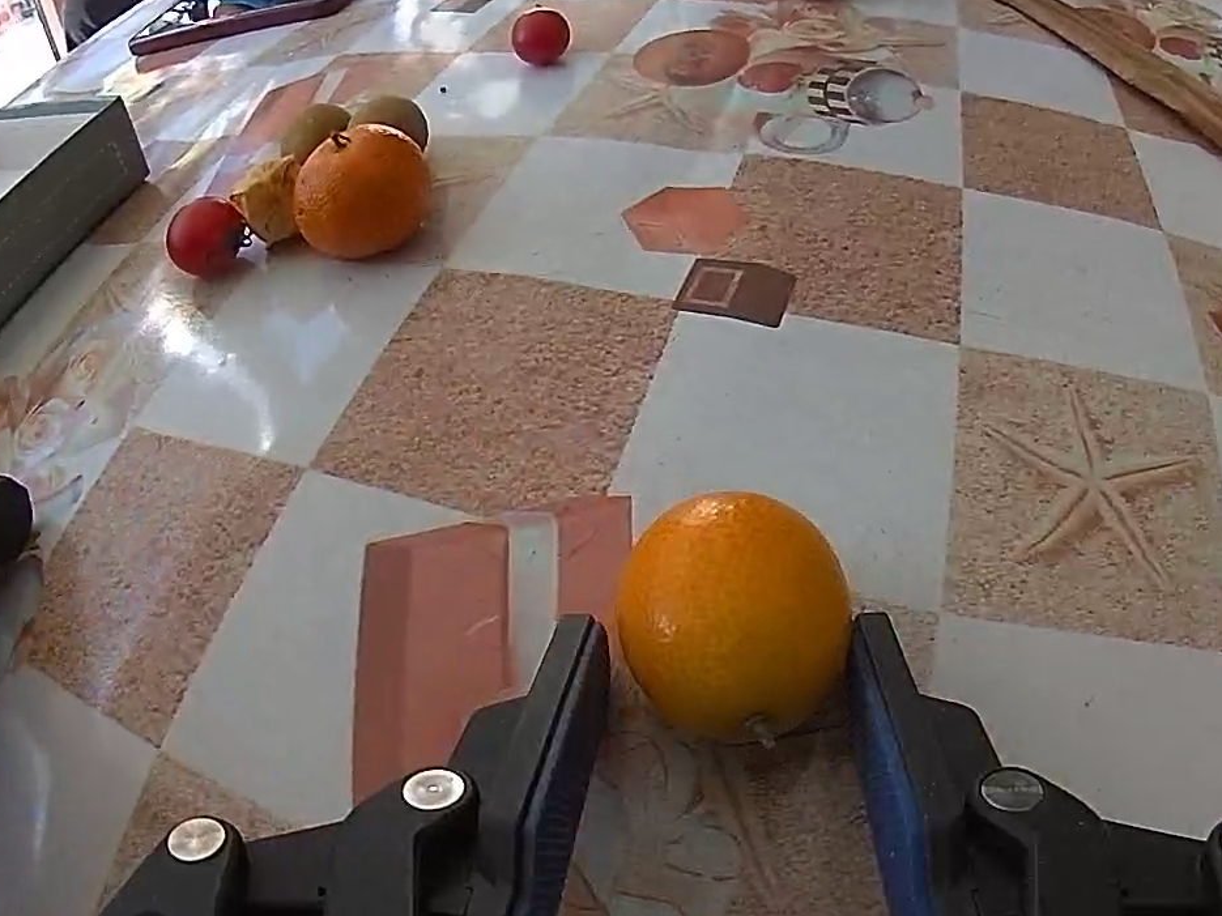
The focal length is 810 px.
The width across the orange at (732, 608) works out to 0.032 meters.
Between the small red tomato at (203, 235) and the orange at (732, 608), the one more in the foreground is the orange.
